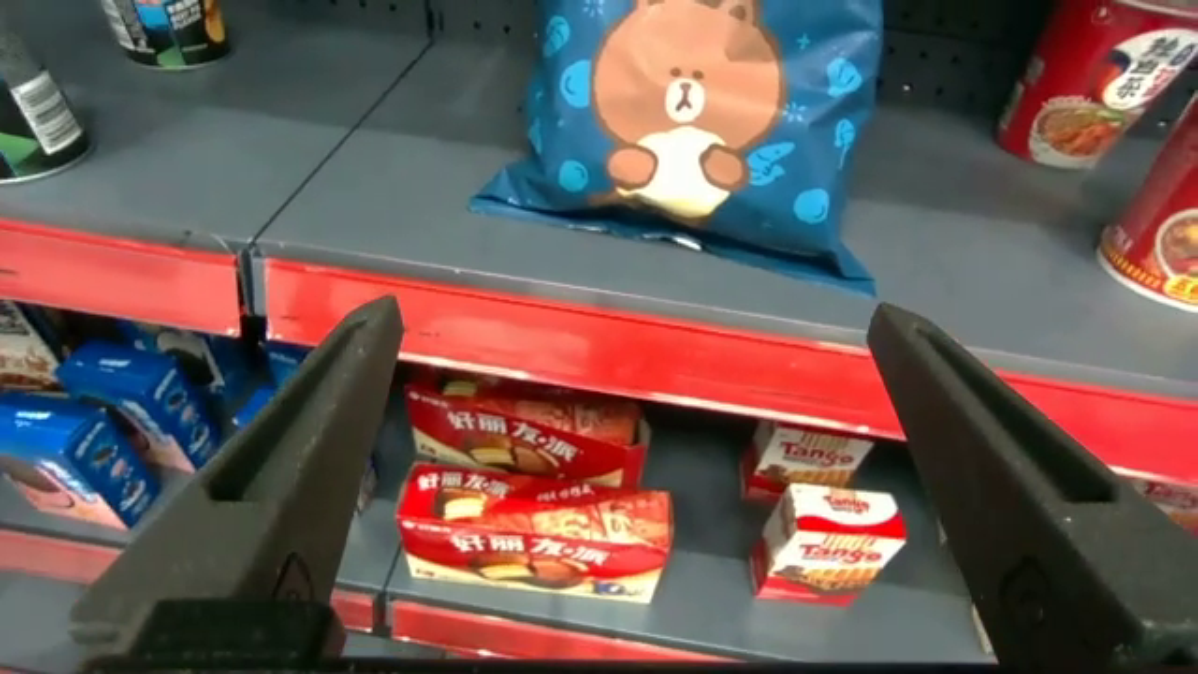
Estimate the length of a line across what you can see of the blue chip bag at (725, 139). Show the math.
Physical span ≈ 16.0 cm
Endpoints: (529, 132), (855, 145)
Apparent span = √((855 - 529)² + (145 - 132)²) = 326 px
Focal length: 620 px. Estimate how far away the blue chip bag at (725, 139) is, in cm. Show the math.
Depth = focal length · physical span / apparent span = 620 · 16.0 / 326 = 30.4 cm
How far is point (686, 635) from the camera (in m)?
0.588
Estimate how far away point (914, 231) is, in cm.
36.1
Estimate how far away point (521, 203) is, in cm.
32.8
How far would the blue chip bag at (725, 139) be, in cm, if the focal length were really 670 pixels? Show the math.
Depth = focal length · physical span / apparent span = 670 · 16.0 / 326 = 32.9 cm
